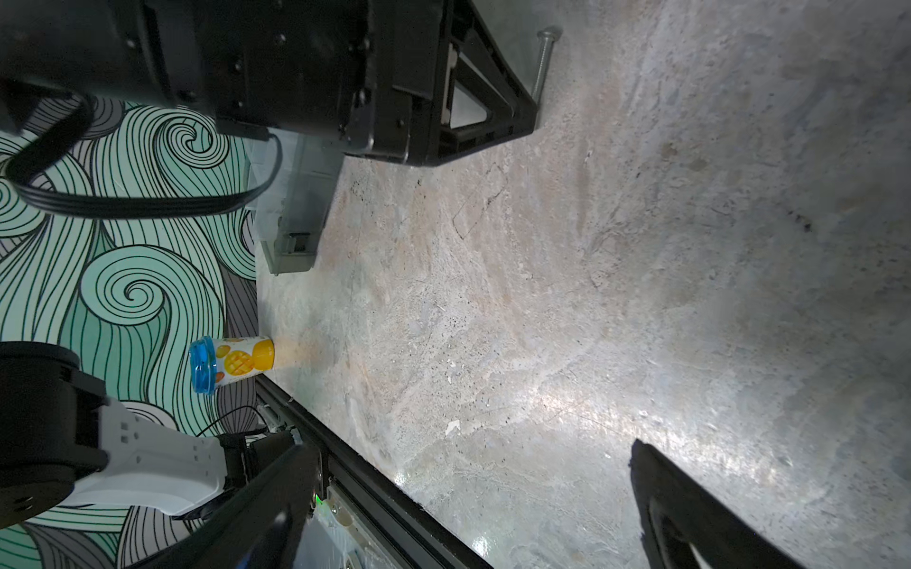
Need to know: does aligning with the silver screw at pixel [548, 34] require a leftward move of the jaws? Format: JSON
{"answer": false}
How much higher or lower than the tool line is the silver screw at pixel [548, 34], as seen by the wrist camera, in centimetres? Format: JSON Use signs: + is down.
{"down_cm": -12.3}
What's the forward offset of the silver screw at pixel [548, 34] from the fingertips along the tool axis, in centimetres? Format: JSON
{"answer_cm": 15.3}
